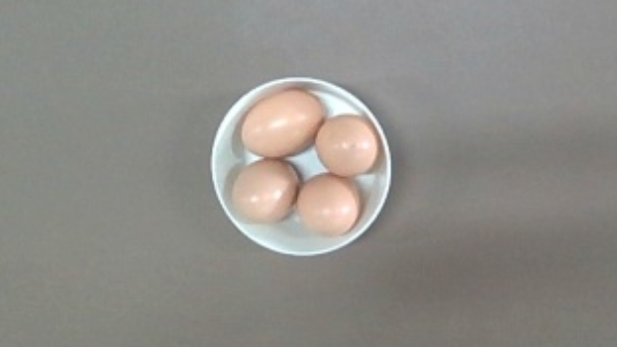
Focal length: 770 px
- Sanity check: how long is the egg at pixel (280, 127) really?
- about 5.8 centimeters
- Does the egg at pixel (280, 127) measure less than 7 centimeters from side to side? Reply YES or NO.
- YES
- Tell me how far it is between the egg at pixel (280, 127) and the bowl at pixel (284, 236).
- about 7.4 centimeters
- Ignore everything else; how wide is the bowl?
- about 11.9 centimeters
